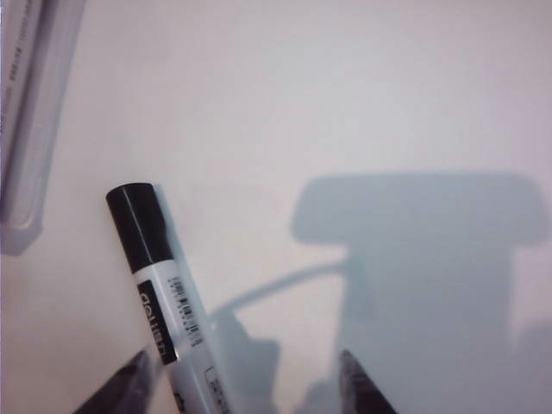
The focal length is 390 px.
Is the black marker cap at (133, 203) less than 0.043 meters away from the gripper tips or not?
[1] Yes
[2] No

2

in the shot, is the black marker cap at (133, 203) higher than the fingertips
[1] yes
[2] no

1

